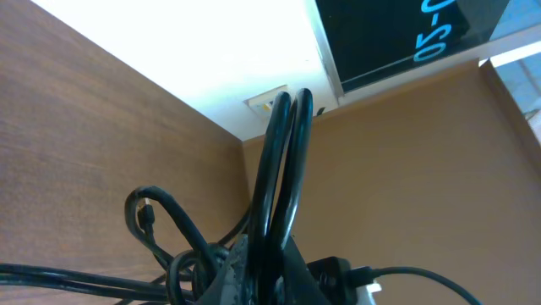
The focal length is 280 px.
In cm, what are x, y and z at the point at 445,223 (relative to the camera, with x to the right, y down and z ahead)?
(46.3, 18.6, 72.4)

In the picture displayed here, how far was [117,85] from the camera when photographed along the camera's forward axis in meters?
0.53

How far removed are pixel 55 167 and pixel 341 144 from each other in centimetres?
75.2

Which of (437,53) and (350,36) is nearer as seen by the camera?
(350,36)

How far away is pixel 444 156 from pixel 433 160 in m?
0.03

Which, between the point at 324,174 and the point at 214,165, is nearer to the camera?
the point at 214,165

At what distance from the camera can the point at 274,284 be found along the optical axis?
3.13 inches

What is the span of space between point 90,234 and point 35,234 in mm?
70

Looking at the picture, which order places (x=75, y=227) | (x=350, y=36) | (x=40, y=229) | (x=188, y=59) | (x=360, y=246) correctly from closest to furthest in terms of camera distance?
(x=40, y=229), (x=75, y=227), (x=188, y=59), (x=350, y=36), (x=360, y=246)

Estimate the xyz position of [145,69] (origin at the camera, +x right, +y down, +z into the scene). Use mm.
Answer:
(-272, -182, 594)

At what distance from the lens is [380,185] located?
81.8 centimetres

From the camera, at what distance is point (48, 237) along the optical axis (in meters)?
0.34

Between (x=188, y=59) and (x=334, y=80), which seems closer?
(x=188, y=59)

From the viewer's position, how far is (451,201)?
73.6cm

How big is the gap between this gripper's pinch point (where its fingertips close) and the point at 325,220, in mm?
781

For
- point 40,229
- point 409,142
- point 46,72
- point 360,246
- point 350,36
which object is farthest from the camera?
point 409,142

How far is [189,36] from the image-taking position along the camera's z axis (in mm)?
538

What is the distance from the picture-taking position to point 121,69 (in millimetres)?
551

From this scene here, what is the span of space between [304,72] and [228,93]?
0.684 feet

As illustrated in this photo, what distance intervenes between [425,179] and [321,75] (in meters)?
0.42

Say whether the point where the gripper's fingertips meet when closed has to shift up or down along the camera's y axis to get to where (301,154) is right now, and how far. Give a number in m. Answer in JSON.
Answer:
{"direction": "up", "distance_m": 0.033}

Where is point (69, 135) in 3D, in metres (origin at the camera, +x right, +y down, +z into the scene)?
(-0.303, -0.026, 0.410)

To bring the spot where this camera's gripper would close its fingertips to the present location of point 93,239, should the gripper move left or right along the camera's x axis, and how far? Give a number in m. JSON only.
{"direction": "left", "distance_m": 0.258}

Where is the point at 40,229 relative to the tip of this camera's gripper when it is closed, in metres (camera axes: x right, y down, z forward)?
(-0.286, 0.061, 0.244)

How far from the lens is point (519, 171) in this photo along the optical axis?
705mm

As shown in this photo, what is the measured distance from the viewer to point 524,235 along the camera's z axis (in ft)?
2.15

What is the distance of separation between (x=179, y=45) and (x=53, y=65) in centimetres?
21.7
